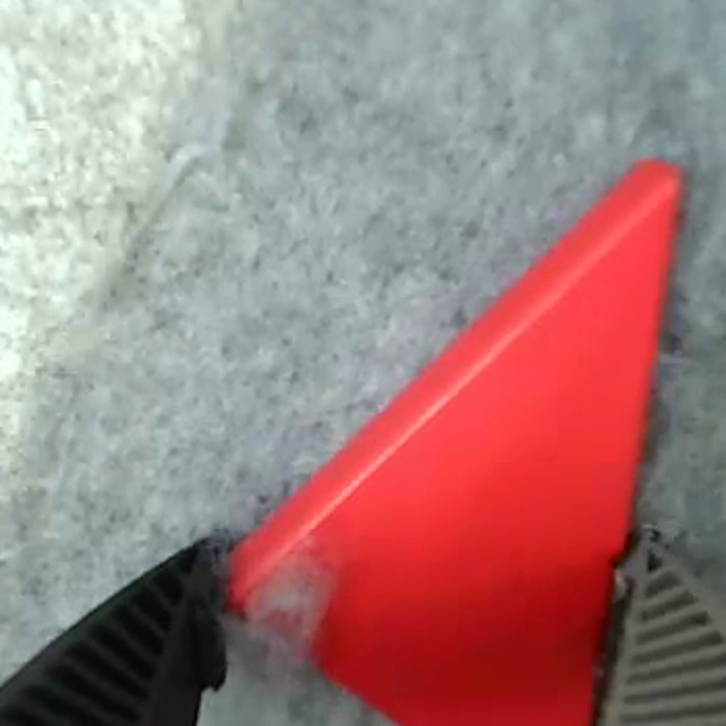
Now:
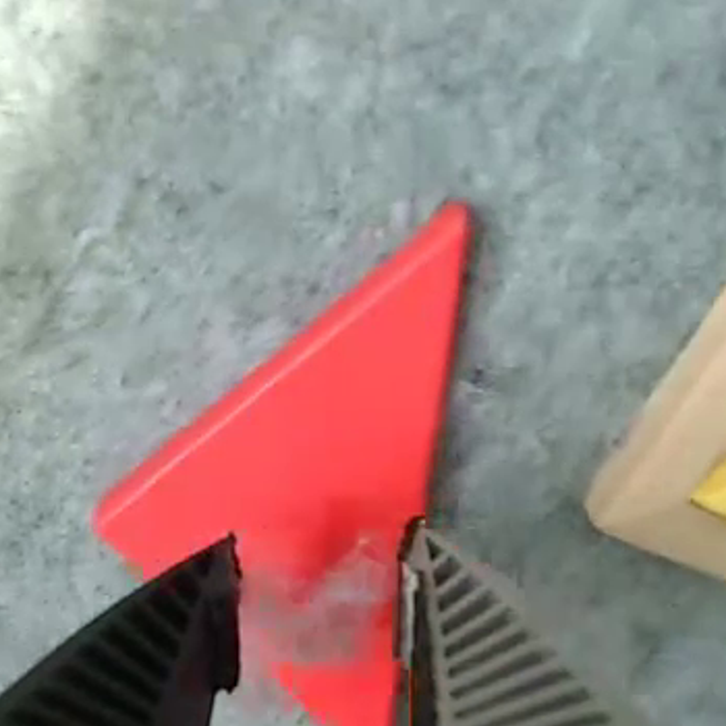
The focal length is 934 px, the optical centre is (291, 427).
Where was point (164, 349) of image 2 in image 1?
[273, 308]
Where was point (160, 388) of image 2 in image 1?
[270, 358]
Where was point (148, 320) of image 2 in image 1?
[254, 270]
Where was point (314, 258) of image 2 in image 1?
[473, 190]
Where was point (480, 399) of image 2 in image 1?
[673, 375]
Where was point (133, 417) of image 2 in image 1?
[229, 395]
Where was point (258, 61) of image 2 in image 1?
out of view
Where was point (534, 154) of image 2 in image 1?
out of view
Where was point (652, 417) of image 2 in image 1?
out of view
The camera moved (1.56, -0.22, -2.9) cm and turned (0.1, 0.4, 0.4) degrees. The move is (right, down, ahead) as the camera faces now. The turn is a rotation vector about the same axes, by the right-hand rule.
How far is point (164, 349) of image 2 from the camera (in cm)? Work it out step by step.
In image 1: (273, 308)
Lens distortion: small
Corrected for the turn = (273, 308) rotated by (-0.1, -0.4, -0.4) degrees = (266, 310)
Shift in x = 266 − 164 = 102 px
Pixels from centre = 266 − 291 = -25 px
Depth = (focal length × move right − pixels from centre × move ahead) / shift = (934 × 1.56 − (-25) × (-2.9)) / 102 = (1457.04 − 72.5) / 102 = 1384.54 / 102 = 13.6 cm
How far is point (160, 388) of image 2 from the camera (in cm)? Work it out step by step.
In image 1: (270, 358)
Lens distortion: small
Corrected for the turn = (270, 358) rotated by (-0.1, -0.4, -0.4) degrees = (263, 360)
Shift in x = 263 − 160 = 103 px
Pixels from centre = 263 − 291 = -28 px
Depth = (focal length × move right − pixels from centre × move ahead) / shift = (934 × 1.56 − (-28) × (-2.9)) / 103 = (1457.04 − 81.2) / 103 = 1375.84 / 103 = 13.4 cm
